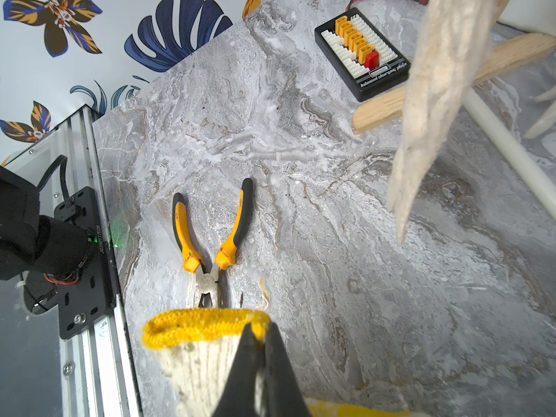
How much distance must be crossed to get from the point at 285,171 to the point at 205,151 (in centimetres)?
13.0

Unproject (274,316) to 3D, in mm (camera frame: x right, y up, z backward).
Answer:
(-5, -102, -240)

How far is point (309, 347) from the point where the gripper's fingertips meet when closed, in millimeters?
152

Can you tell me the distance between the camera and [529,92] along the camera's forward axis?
27.0 centimetres

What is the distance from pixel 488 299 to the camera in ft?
0.701

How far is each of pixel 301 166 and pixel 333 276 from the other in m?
0.129

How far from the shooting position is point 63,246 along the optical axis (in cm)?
27.2

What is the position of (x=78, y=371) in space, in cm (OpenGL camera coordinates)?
(-23.4, -17.8, -26.1)

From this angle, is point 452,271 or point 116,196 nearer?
point 452,271

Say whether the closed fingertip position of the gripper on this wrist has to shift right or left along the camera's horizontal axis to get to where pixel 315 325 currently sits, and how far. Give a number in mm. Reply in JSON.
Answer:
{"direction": "right", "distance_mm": 41}

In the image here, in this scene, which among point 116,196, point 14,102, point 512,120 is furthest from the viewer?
point 14,102

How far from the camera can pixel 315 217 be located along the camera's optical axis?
0.885 ft

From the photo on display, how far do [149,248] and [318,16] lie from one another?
0.433 meters

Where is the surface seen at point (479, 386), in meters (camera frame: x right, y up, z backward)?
(0.156, -0.129, -0.195)

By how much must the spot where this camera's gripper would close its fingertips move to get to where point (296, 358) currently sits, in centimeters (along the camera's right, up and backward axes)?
(2.2, -8.2, -12.7)

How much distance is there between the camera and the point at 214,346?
0.307 feet

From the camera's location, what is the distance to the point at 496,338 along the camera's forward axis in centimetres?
20.4

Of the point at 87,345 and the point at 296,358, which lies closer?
the point at 296,358

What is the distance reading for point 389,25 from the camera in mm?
350

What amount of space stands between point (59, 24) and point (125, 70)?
10.9 centimetres

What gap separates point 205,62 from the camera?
418mm

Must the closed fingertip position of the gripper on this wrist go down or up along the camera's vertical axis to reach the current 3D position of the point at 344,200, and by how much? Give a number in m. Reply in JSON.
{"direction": "up", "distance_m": 0.058}

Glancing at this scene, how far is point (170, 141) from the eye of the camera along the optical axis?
365 mm

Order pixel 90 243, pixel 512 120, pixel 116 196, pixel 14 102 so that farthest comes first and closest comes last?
pixel 14 102 > pixel 116 196 > pixel 90 243 > pixel 512 120

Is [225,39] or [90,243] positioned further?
[225,39]

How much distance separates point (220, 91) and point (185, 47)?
191 millimetres

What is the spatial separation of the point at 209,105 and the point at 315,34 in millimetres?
193
